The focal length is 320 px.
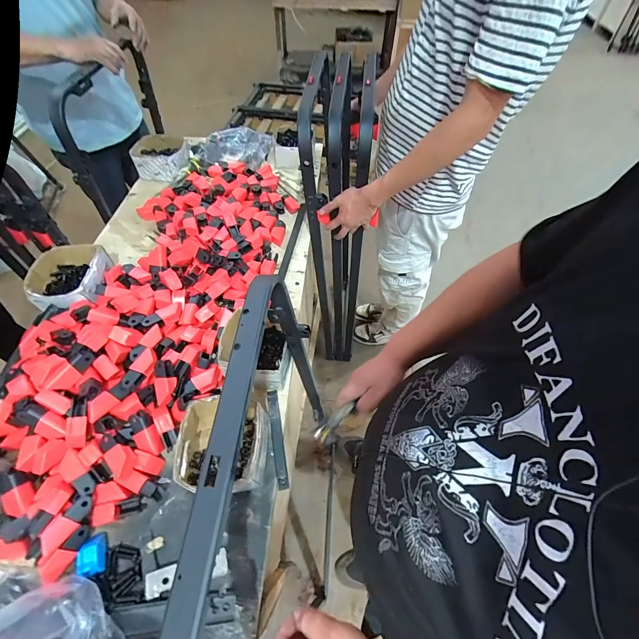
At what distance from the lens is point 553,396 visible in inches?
8.27

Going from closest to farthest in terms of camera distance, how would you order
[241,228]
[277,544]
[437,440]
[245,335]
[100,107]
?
[437,440] < [245,335] < [241,228] < [277,544] < [100,107]

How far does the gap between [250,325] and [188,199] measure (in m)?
0.80

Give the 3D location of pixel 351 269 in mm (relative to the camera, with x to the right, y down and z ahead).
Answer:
(115, -182, 1178)

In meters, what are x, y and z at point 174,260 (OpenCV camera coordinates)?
(-0.373, -0.152, 0.833)

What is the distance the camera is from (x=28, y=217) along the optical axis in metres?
0.79

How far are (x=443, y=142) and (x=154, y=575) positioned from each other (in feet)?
2.96

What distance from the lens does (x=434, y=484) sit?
0.840 feet

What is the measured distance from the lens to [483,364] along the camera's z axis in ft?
0.91

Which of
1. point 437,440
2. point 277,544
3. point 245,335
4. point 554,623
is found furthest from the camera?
point 277,544

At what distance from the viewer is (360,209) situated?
834mm

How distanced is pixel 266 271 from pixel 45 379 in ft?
1.70

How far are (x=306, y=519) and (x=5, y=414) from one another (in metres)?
0.98

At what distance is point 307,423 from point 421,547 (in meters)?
1.18

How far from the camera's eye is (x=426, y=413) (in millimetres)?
299

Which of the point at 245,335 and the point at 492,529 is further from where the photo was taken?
the point at 245,335

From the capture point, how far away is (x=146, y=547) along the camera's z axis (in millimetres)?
519

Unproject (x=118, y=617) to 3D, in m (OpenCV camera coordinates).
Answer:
(-0.292, 0.434, 0.466)

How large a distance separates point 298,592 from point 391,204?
4.271 ft

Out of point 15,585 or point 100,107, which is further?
point 100,107

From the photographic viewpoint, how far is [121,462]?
55.5cm

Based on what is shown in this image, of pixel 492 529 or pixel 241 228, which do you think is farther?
pixel 241 228

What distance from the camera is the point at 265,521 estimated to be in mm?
552
